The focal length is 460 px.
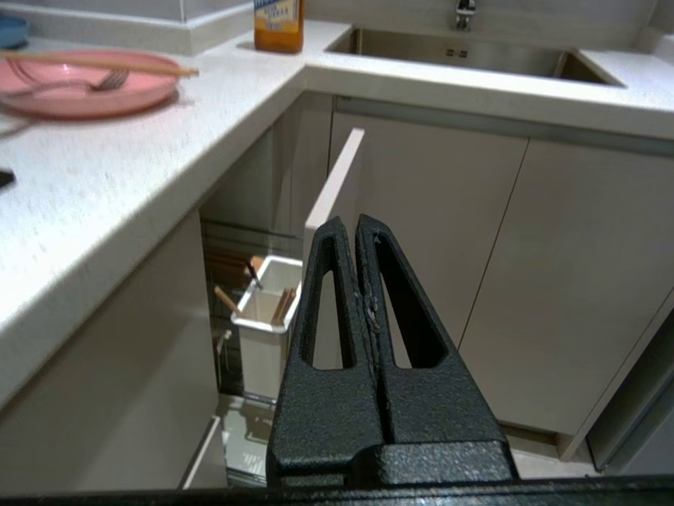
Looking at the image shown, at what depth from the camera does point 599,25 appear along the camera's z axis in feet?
3.726

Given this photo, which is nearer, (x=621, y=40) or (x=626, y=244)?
(x=626, y=244)

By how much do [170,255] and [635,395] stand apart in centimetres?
97.0

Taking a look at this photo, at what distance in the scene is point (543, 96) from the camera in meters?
0.681

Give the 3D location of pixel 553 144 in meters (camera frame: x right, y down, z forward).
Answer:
(0.336, -0.169, 0.727)

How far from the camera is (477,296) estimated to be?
0.919 m

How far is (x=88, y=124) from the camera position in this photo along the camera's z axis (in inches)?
16.36

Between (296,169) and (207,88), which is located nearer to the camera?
(207,88)

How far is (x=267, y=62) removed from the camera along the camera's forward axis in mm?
680

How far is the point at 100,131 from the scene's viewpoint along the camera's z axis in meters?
0.403

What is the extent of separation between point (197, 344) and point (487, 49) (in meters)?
0.969

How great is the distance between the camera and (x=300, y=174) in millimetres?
848

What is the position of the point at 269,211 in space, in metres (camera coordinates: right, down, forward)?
(-0.124, -0.073, 0.814)

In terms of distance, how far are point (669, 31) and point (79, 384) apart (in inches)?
50.87

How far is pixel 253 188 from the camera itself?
2.584 ft

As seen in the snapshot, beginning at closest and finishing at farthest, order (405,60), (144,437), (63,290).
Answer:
1. (63,290)
2. (144,437)
3. (405,60)

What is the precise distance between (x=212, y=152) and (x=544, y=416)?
100.1 cm

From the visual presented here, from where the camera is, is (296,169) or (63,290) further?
(296,169)

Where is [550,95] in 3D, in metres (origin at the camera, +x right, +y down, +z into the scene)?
(0.310, -0.231, 0.683)

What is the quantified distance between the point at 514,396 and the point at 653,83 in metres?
0.678

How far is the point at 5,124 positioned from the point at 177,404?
32.8 cm

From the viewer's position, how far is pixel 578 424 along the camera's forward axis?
1.056m

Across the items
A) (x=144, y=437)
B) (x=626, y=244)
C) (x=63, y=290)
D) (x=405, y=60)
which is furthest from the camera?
(x=405, y=60)
